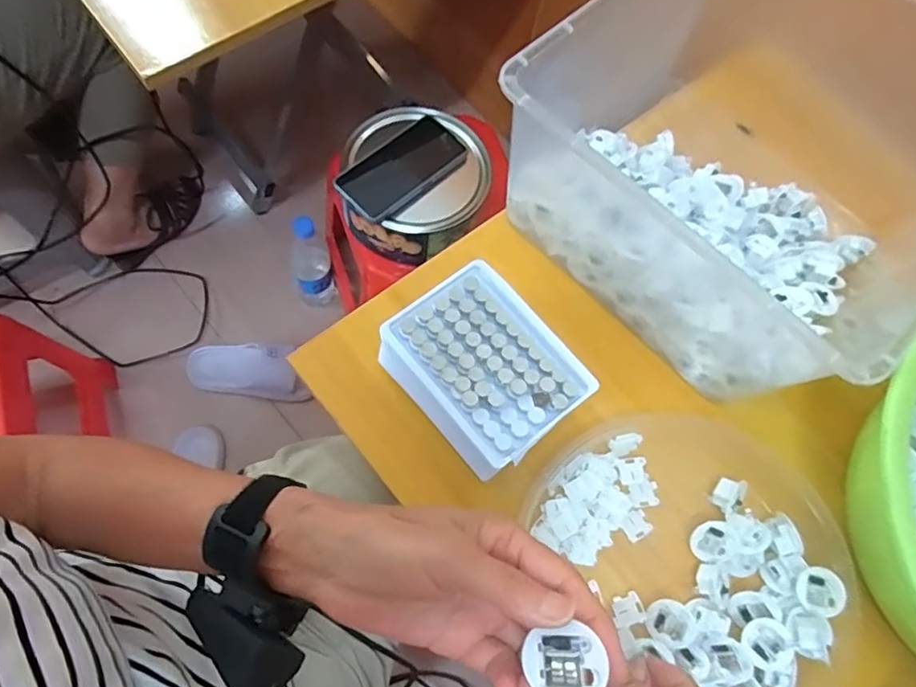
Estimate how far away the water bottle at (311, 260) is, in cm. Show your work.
Endpoints: (301, 215), (319, 305)
True size ≈ 14.6 cm
Size in pixels = √((319 − 301)² + (305 − 215)²) = 92 px
Focal length ≈ 570 px
Distance from the camera = focal length × true size / size in pixels = 570 × 14.6 / 92 = 90.5 cm
